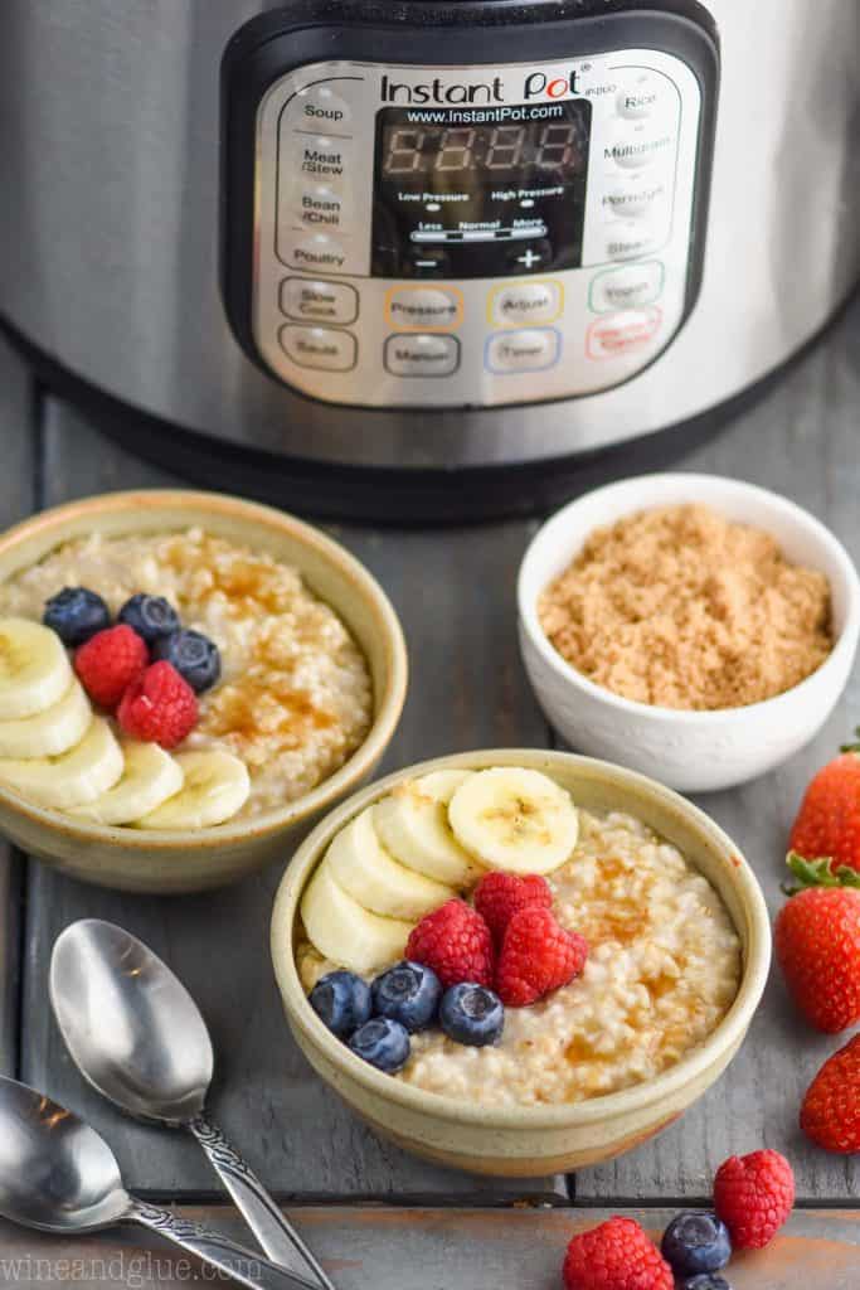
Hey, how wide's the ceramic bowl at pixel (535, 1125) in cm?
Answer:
11.6 cm
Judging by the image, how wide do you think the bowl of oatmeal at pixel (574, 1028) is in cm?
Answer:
12.8 cm
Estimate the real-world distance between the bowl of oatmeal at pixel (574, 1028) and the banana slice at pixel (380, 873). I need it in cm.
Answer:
6.7 cm
